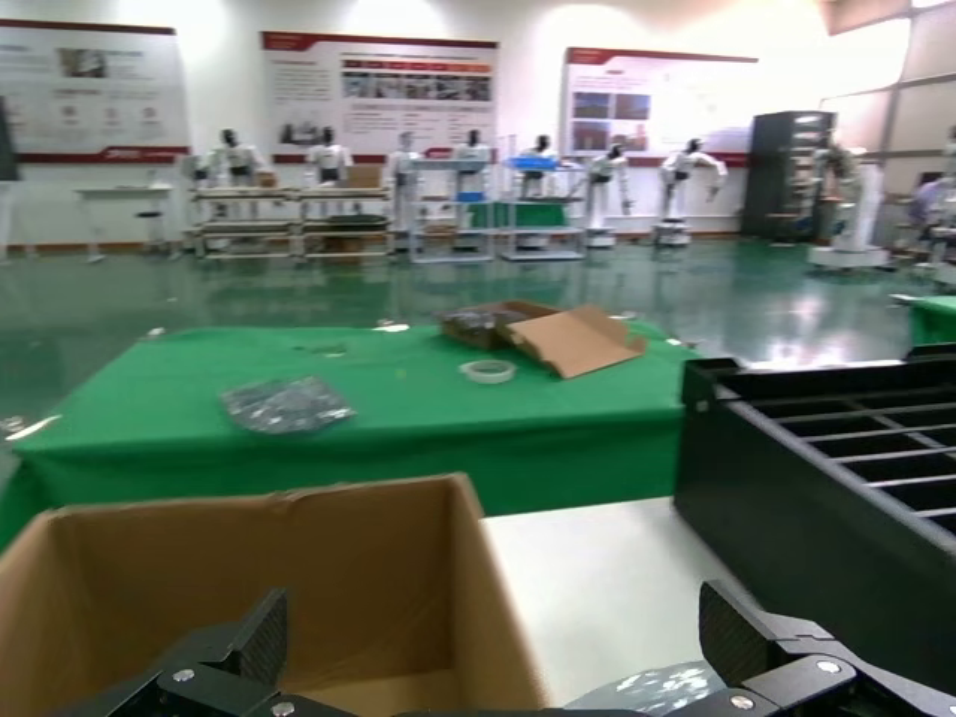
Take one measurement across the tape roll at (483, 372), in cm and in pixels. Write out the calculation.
Physical size ~ 9.7 cm
Edges: (462, 371), (516, 371)
Apparent size = 516 - 462 = 54 px
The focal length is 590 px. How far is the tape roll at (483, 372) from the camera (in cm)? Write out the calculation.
Distance = focal length * physical size / apparent size = 590 * 9.7 / 54 = 106.0 cm
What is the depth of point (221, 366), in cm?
108.8
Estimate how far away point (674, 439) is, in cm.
94.7
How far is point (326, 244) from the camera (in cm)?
657.0
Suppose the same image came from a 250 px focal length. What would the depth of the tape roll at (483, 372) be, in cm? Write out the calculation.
Distance = focal length * physical size / apparent size = 250 * 9.7 / 54 = 44.9 cm
